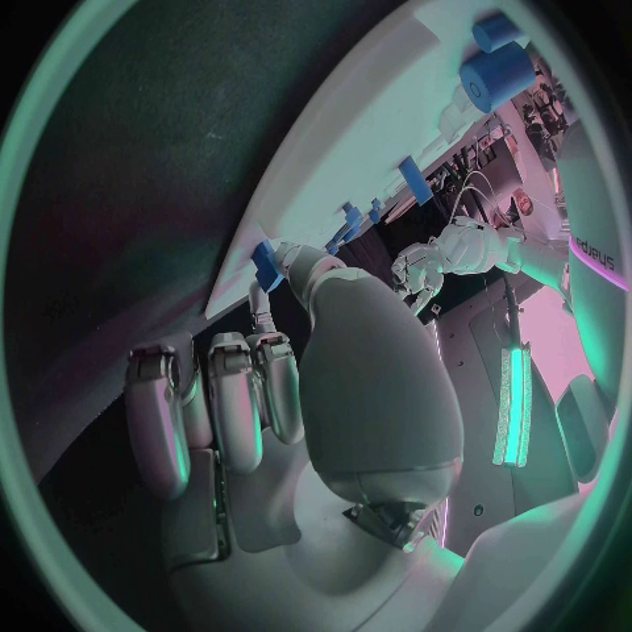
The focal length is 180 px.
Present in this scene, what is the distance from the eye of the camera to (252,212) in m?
0.082

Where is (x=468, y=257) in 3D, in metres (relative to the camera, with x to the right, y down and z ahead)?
(0.328, -0.098, 0.278)

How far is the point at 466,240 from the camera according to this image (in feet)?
0.891

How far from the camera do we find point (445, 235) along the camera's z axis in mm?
318

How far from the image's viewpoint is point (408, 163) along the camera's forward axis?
127 mm

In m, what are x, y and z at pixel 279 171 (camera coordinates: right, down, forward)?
(-0.014, -0.051, 0.068)

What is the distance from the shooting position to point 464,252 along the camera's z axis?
278mm

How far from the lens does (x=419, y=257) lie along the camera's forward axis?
0.351 metres

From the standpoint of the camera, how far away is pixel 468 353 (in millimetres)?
1676

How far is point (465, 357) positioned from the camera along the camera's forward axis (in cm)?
167.7

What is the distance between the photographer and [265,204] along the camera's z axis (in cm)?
8.0
